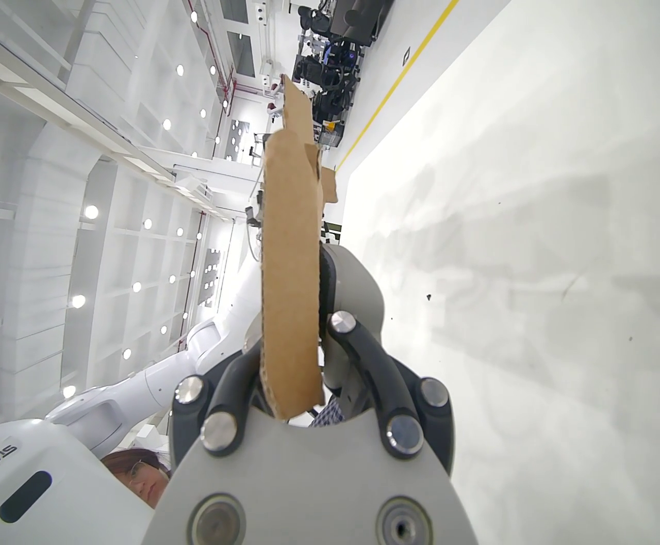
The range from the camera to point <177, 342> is 5.9 m.
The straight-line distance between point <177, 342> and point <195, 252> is 2.3 m.
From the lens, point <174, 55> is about 4.4 m away.
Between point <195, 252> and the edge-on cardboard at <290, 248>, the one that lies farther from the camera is point <195, 252>.
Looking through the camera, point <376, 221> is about 0.5 m away.
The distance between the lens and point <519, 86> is 0.2 m.
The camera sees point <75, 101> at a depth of 2.8 m.
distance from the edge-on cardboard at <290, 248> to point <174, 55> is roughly 6.5 m
